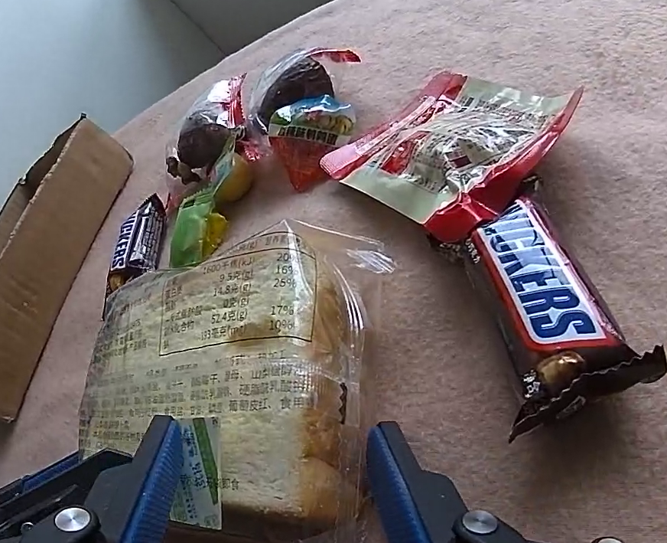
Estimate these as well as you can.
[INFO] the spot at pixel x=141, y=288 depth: 164 millimetres
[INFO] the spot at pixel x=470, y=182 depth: 134 millimetres
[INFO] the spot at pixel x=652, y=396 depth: 88 millimetres
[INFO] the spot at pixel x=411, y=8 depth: 256 millimetres
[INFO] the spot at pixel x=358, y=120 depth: 218 millimetres
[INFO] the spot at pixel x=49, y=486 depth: 108 millimetres
